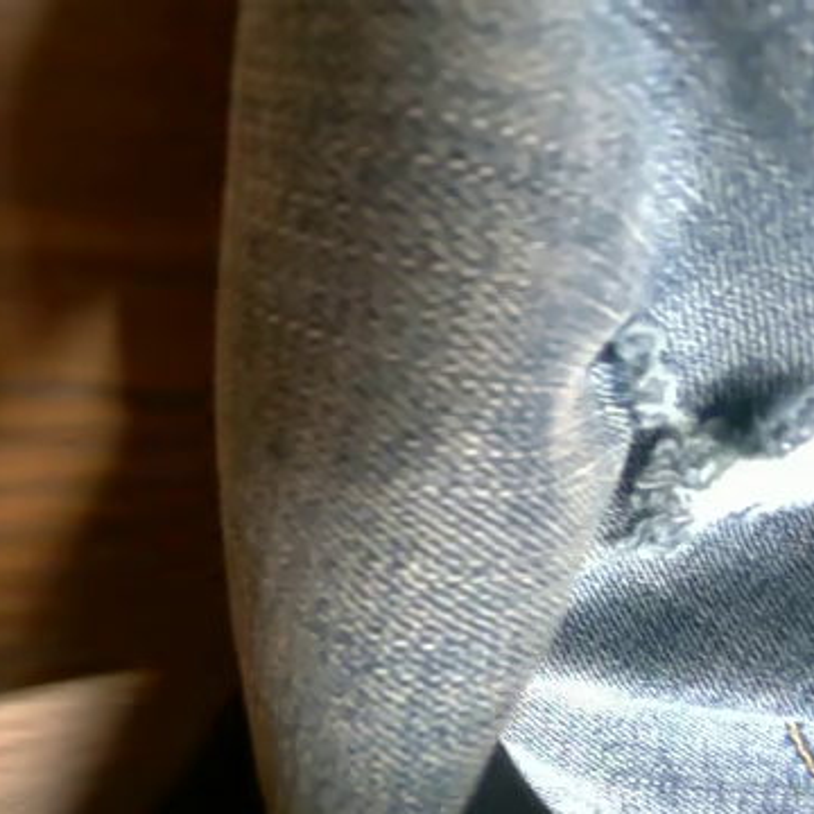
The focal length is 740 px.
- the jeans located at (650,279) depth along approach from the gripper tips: 0.018 metres
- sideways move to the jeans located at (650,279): 0.038 metres to the right
